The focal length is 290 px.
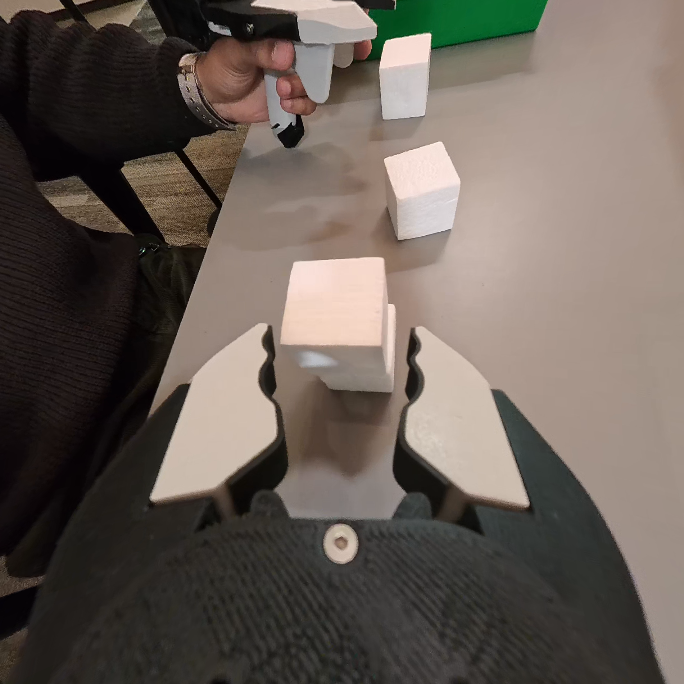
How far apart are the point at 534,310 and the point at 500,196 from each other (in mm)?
117

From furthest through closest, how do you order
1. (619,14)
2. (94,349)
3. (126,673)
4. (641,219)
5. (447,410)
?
(619,14), (94,349), (641,219), (447,410), (126,673)

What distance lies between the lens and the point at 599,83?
29.0 cm

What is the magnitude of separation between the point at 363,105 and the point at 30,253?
14.85 inches

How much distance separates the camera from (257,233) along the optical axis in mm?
308

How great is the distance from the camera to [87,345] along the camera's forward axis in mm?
271

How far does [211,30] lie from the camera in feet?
0.849

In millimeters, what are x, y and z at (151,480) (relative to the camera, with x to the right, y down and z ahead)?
(-42, 30, 64)

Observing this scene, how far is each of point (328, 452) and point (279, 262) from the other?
185mm

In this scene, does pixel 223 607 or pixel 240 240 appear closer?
pixel 223 607

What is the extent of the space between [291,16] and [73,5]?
3.251 feet

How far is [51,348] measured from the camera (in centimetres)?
25.6

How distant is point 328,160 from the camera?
32.9 centimetres

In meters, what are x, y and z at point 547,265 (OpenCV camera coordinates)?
(0.164, -0.061, 0.231)

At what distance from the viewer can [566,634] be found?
0.041 m

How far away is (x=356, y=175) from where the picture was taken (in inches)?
12.27

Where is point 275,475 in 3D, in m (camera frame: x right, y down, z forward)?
(-0.017, 0.034, 0.075)

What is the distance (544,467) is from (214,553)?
72 millimetres

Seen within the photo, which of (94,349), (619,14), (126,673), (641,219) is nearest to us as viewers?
(126,673)

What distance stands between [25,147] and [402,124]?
0.441 m

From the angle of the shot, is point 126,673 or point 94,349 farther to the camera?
point 94,349

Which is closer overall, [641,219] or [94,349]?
[641,219]

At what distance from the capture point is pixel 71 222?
30.6 centimetres
